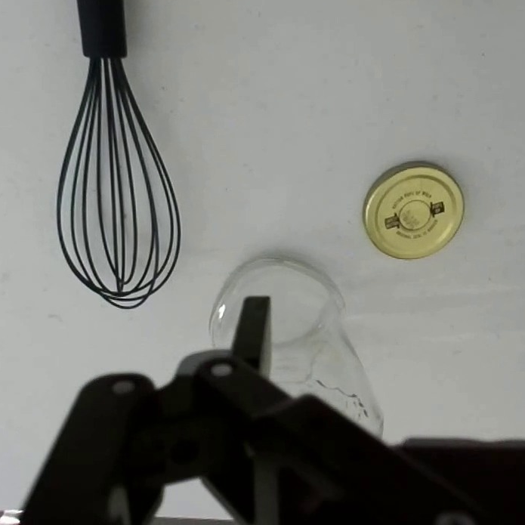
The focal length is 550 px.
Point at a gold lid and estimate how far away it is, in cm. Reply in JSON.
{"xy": [415, 199], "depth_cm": 36.0}
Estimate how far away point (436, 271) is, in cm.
39.7
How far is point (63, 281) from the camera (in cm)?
35.8
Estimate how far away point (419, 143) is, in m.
0.350
